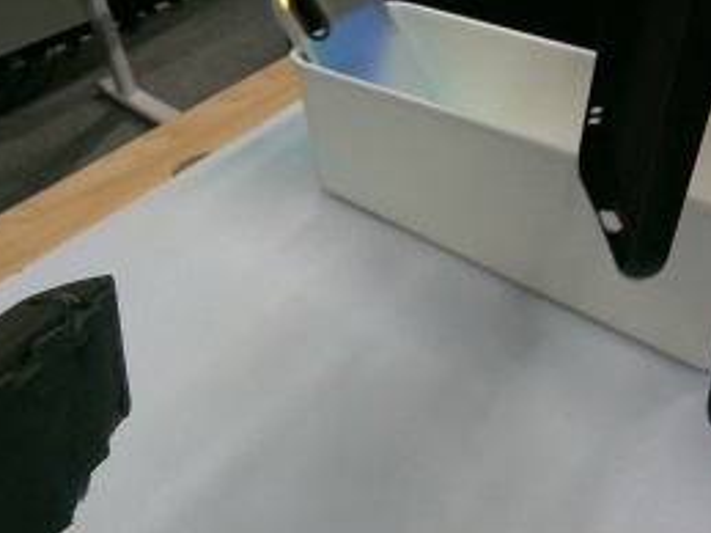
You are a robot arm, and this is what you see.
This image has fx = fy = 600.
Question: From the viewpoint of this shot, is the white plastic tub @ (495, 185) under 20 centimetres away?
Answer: No.

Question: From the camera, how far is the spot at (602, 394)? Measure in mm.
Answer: Approximately 275 millimetres.

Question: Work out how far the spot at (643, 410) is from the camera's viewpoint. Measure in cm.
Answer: Approximately 26.8 centimetres.

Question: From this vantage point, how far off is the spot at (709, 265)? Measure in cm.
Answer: Approximately 23.8 centimetres.

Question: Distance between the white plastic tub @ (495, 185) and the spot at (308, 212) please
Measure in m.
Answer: Approximately 0.135 metres.

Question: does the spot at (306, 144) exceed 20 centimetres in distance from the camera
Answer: Yes.

